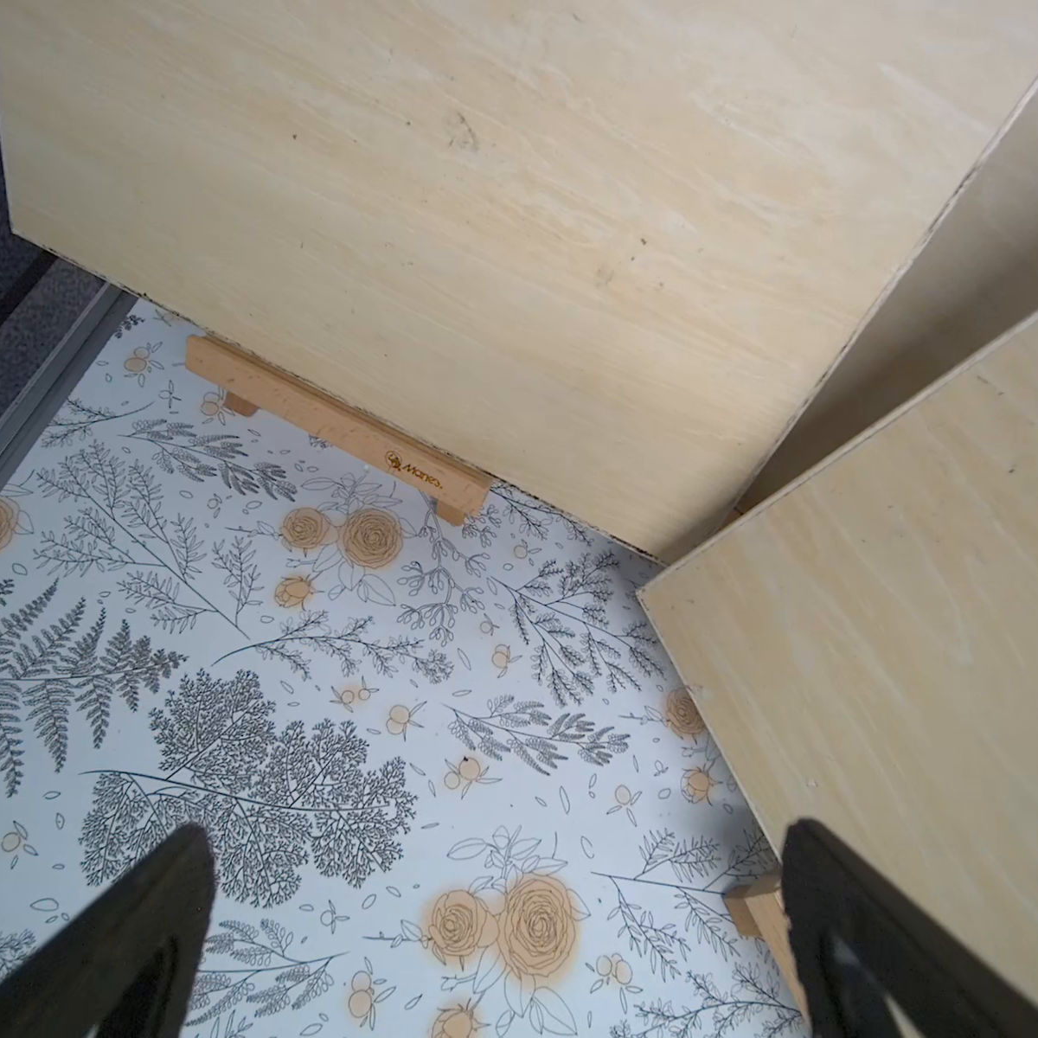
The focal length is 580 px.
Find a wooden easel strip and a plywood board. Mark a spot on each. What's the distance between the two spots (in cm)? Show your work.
Wooden easel strip: pixel (220, 362), depth: about 33.7 cm
Plywood board: pixel (566, 228), depth: about 26.9 cm
Offset across the image: about 19.5 cm
Depth offset = 33.7 - 26.9 = 6.8 cm
Straight-line distance = sqrt(offset across the image^2 + depth offset^2) = sqrt(19.5^2 + 6.8^2) = 20.7 cm
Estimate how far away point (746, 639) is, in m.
0.288
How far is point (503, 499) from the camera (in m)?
0.403
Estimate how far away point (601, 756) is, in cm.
34.0
